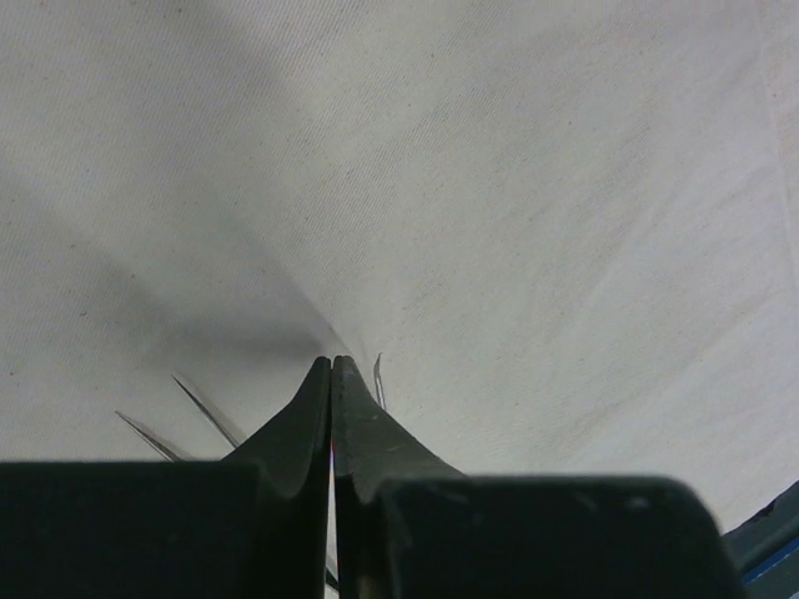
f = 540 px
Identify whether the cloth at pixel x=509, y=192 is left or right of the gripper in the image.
Right.
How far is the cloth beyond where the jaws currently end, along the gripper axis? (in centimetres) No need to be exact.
Roughly 4 centimetres.
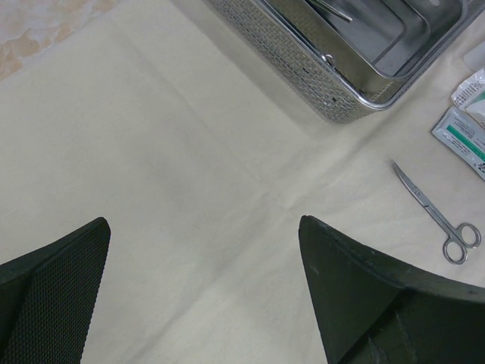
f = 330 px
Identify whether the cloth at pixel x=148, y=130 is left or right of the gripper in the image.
Left.
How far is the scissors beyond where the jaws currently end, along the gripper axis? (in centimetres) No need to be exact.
Roughly 11 centimetres.
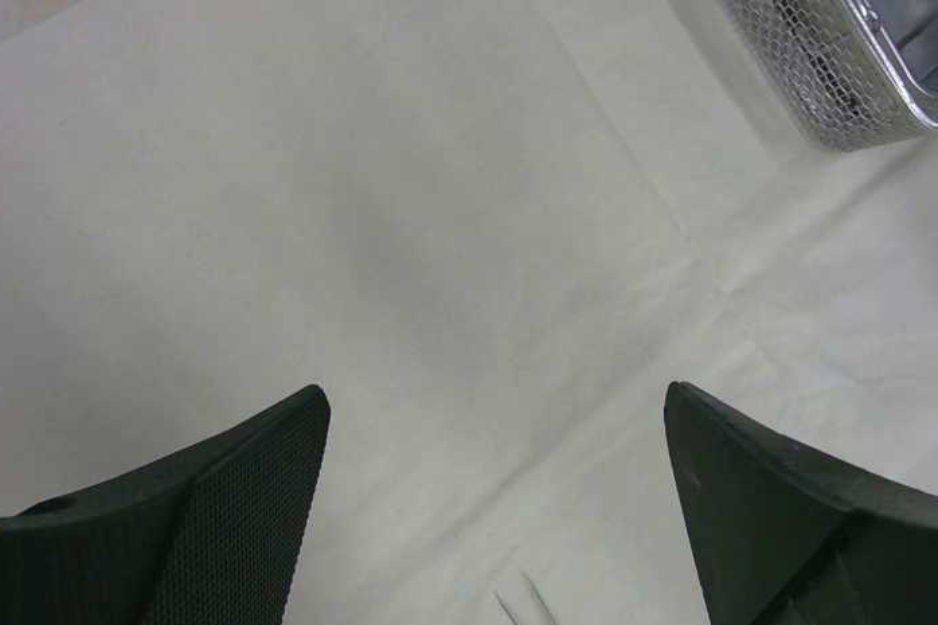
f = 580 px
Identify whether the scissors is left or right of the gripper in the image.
Right.
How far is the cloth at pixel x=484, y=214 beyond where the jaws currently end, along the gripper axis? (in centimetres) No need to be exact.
Roughly 16 centimetres.
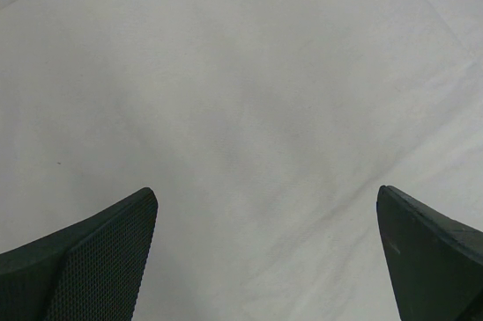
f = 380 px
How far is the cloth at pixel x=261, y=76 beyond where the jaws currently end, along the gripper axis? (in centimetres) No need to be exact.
Roughly 18 centimetres.
